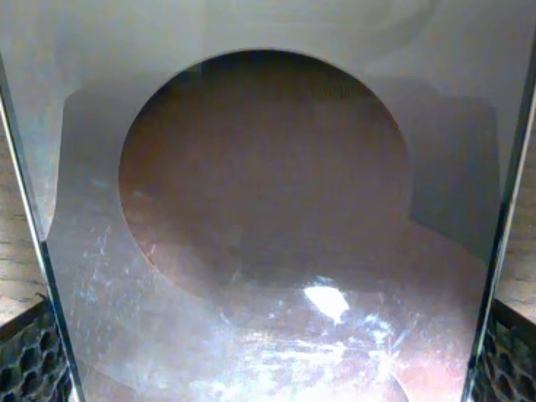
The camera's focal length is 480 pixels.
left-right and up-down from the tool axis to the phone @ 273,189 ... 3 millimeters to the right, 33 millimeters up
